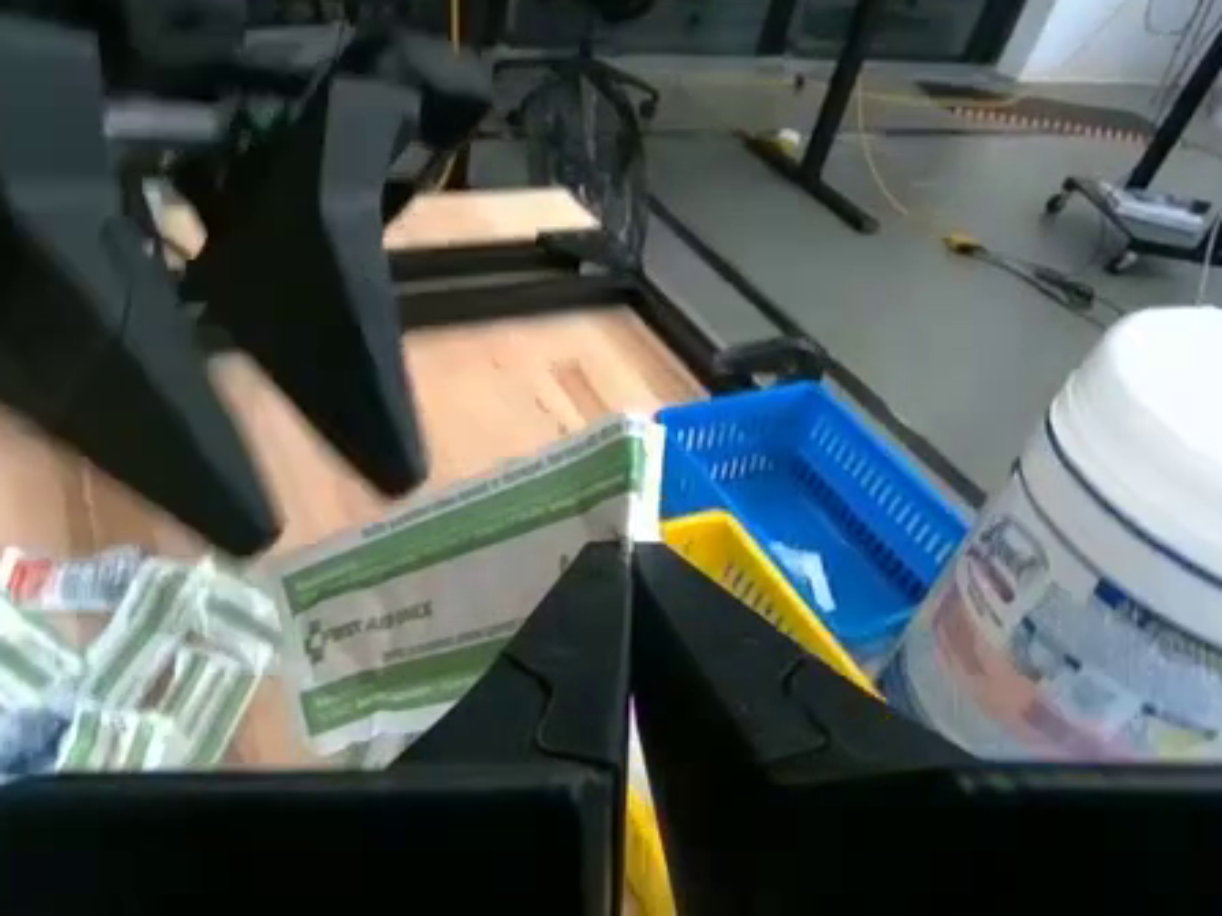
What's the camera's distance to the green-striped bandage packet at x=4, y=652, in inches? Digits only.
13.4

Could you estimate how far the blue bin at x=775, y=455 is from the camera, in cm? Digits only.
50.9

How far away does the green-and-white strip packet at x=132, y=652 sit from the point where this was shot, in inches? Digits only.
13.8

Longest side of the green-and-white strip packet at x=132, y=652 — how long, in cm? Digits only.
6.6

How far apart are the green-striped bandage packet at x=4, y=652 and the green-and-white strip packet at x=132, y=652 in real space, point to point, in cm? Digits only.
4.7

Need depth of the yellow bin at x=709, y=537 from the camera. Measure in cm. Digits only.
39.6

